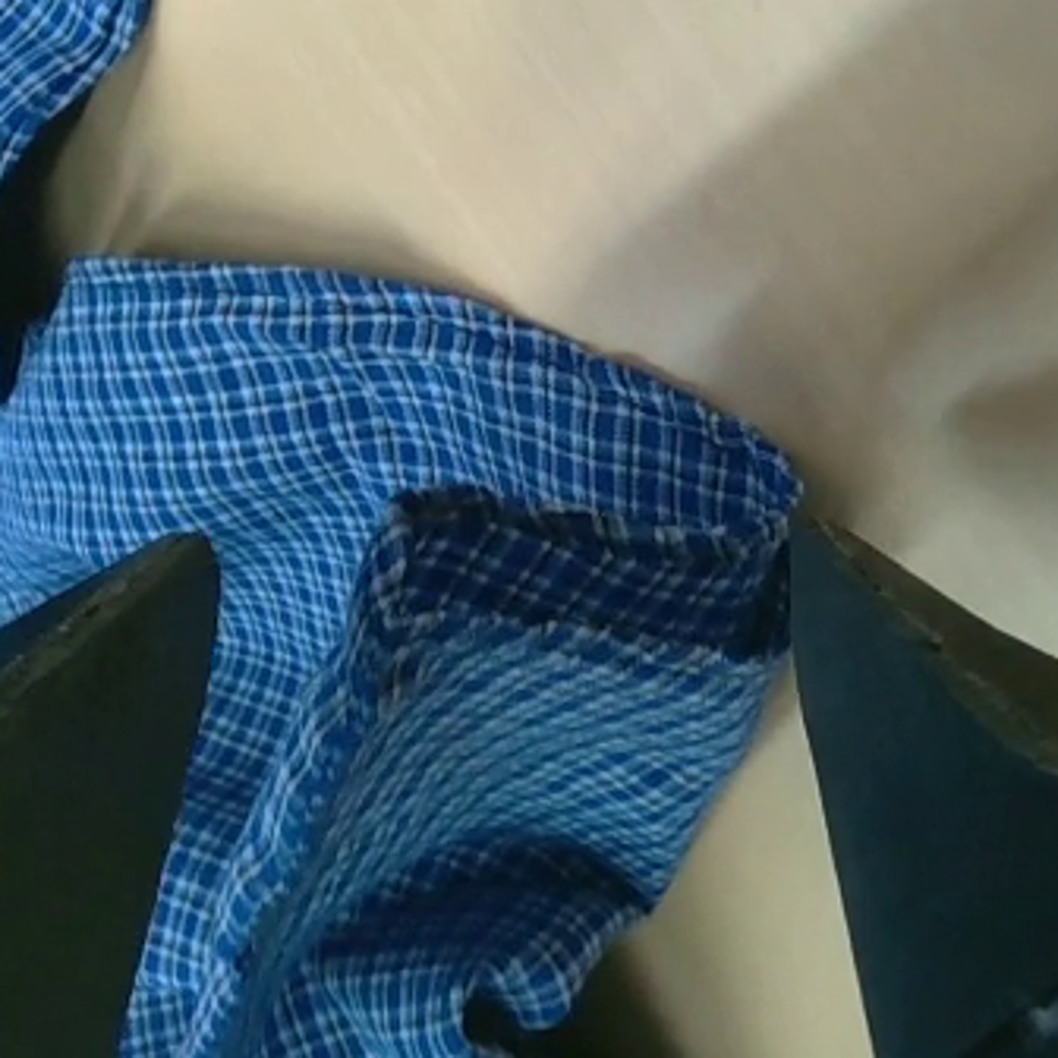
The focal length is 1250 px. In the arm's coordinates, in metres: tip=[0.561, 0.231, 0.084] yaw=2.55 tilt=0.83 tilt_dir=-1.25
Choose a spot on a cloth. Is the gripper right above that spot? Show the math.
Cloth: pixel (499, 549)
Spot straight below the gripper: (550, 531)
Gap right in the image ≈ -0.005 m
Gap up in the image ≈ -0.002 m
Image right, in the arm's axes = (cos(yaw), sin(yaw)) = (cos(2.55), sin(2.55)) = (-0.830, 0.558)
Image up, in the arm's axes = (-sin(yaw), cos(yaw)) = (-0.558, -0.830)
Move = gap right * image right + gap up * image up = -0.005 * (-0.830, 0.558) + (-0.002) * (-0.558, -0.830) = (0.005, -0.001) m
Target = tip + move = (0.561, 0.231) + (0.005, -0.001) = (0.566, 0.230) m
Distance to move = sqrt(0.005^2 + (-0.001)^2) = 0.005 m
Lined up (within 0.02 m)? 0.005 < 0.02, so yes
